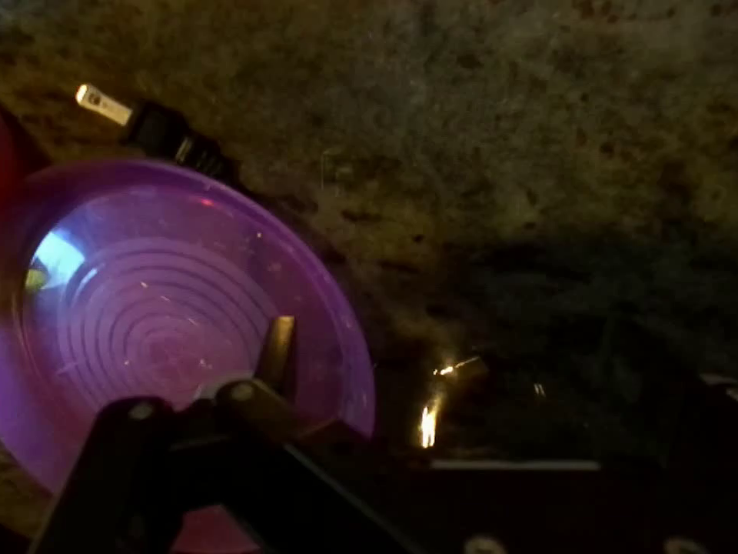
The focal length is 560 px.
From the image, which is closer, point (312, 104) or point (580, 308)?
point (312, 104)

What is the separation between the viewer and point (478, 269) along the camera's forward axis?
22.8cm

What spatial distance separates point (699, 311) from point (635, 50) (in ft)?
0.341

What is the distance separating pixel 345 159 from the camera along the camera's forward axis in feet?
0.706

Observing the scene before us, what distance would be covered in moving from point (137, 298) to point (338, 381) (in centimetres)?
9.5

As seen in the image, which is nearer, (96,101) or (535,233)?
(96,101)

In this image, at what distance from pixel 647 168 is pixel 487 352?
9.3 cm

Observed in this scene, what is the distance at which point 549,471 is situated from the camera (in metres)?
0.098

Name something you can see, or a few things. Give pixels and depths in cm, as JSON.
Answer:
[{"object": "small black stick", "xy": [171, 135], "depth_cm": 20.5}]

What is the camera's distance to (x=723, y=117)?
200 mm

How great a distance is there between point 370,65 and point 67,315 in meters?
0.172

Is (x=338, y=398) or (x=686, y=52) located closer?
(x=686, y=52)

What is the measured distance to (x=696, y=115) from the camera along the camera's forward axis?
20.1 cm

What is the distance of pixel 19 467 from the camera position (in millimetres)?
292

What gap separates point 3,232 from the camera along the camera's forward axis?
0.225 metres

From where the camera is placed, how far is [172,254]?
0.760 feet

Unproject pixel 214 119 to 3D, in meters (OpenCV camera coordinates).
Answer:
(-0.059, -0.060, 0.213)

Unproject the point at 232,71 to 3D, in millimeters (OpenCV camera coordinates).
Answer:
(-50, -76, 206)
